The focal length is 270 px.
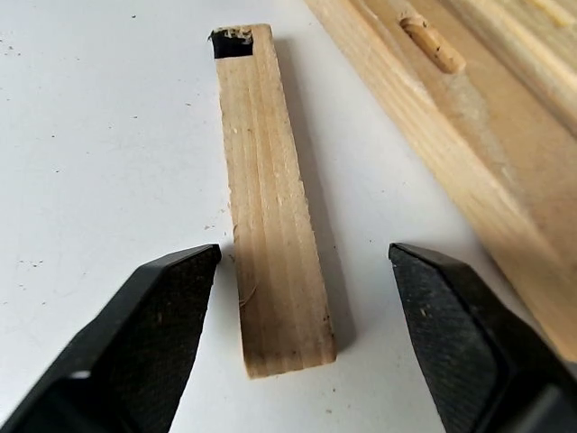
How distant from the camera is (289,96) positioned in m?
0.134

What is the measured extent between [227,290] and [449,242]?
8.8 centimetres

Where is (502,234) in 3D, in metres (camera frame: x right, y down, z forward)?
(0.070, 0.000, 0.092)

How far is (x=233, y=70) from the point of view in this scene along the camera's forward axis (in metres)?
0.125

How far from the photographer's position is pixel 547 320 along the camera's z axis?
0.087 meters

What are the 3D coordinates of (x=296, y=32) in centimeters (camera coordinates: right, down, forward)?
(0.0, -10.9, 14.9)

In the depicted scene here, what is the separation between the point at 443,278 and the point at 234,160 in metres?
0.084

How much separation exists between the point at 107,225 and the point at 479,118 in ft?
0.485

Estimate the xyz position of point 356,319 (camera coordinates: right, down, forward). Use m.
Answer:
(0.022, 0.031, 0.097)

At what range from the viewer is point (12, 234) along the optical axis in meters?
0.107

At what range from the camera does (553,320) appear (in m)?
0.086

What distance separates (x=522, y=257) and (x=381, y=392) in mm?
63

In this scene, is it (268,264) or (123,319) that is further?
(268,264)

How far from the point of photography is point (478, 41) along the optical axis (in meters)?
0.121

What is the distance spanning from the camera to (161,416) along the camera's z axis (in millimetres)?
65

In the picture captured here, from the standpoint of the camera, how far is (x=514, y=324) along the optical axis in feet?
0.182

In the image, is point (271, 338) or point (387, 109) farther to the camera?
point (387, 109)

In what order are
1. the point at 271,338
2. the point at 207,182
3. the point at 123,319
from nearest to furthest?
the point at 123,319 → the point at 271,338 → the point at 207,182

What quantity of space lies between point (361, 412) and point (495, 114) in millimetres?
116

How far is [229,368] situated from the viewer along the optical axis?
0.091 m

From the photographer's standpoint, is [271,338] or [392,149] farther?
[392,149]

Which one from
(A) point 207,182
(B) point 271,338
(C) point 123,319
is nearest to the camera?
(C) point 123,319

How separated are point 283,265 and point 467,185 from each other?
0.237 feet
